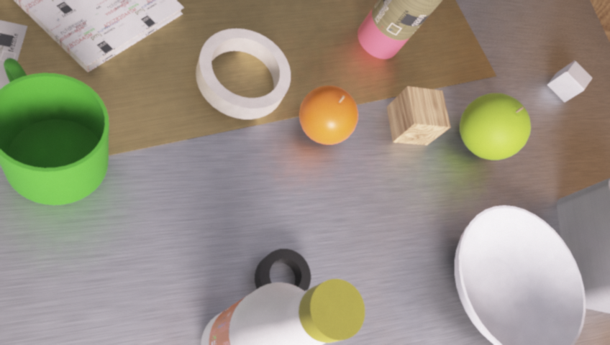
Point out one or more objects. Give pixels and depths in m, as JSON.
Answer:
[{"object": "block", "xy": [418, 116], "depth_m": 0.561}, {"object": "bowl", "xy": [519, 279], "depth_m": 0.580}]

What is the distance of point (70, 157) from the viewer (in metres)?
0.45

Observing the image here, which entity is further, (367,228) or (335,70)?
(335,70)

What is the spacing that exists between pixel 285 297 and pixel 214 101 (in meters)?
0.28

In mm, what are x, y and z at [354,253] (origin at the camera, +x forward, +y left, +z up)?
(522, -53, -86)

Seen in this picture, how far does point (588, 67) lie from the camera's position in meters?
0.80

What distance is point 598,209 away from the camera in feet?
1.94

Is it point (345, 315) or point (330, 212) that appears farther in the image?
point (330, 212)

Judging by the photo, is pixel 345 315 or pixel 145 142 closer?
pixel 345 315

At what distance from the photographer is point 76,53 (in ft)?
1.59

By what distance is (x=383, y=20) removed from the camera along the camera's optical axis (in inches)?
23.26

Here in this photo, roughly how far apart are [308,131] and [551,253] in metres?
0.32

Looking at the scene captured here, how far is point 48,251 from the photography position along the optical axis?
42.0 centimetres

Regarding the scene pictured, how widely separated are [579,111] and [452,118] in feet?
0.80

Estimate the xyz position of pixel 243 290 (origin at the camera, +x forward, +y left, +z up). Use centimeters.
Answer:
(46.6, 5.8, -11.2)

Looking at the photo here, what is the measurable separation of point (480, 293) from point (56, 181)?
44.5 centimetres

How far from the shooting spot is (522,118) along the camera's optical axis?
582 millimetres

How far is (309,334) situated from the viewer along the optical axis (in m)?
0.25
